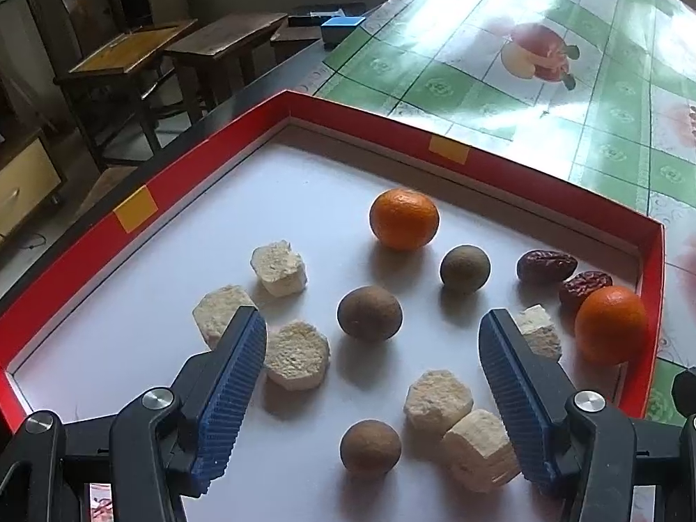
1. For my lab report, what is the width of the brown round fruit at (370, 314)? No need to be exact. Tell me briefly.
Looks like 3 centimetres.
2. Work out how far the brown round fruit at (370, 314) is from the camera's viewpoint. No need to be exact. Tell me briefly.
Depth: 17 centimetres.
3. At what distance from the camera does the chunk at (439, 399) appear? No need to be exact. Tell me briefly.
I'd estimate 15 centimetres.
